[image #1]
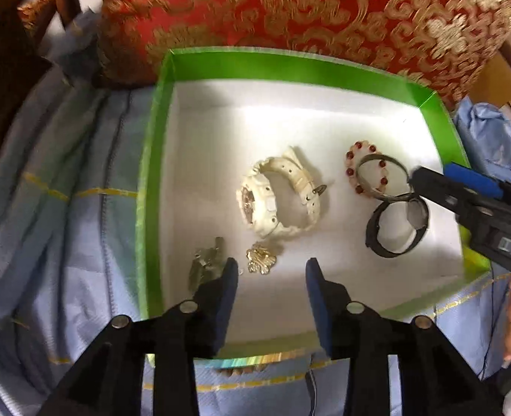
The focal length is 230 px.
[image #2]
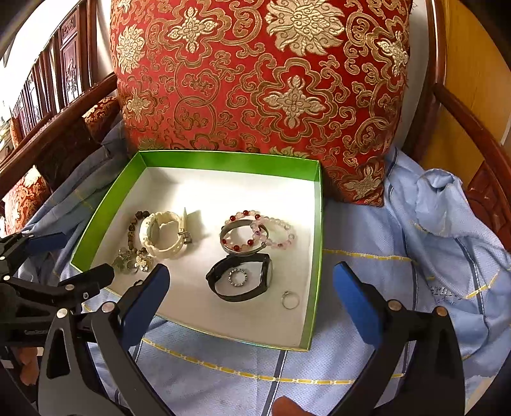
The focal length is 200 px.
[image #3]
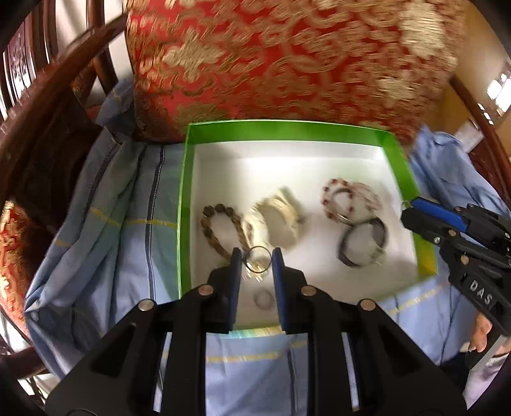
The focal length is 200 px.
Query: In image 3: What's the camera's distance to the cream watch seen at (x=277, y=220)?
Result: 9.2 inches
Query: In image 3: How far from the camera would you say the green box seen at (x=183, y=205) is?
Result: 6.6 inches
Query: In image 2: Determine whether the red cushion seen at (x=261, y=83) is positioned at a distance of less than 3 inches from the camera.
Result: Nope
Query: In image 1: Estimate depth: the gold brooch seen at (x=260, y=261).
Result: 6.5 inches
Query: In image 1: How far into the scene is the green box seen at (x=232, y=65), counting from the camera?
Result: 6.4 inches
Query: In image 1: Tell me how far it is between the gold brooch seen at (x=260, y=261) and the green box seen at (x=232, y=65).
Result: 6.1 inches
